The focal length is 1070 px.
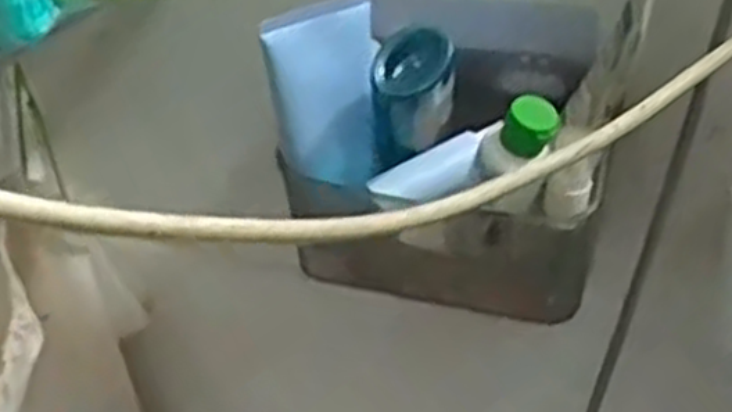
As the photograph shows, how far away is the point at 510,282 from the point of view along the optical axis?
0.545 metres

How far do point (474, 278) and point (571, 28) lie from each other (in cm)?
13.9

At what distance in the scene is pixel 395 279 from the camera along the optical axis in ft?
1.893

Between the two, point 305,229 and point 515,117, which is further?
point 515,117

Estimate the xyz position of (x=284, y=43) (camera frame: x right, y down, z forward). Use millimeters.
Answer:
(-39, -78, 520)

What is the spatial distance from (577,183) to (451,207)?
170mm

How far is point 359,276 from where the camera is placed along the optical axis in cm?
58.5

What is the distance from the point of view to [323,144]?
55.4cm

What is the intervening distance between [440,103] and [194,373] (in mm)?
364

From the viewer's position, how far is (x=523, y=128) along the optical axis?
19.62 inches

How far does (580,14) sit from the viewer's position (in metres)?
0.551

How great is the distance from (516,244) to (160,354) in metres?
0.376

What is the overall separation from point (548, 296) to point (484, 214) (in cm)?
5.5

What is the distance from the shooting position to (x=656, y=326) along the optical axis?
0.564m

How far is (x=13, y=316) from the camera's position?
24.83 inches

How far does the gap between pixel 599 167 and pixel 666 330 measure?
10.5cm

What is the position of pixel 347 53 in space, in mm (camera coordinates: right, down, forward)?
(-9, -76, 540)

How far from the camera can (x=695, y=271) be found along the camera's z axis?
0.544 meters

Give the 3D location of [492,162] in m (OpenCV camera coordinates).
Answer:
(0.060, -0.020, 0.508)
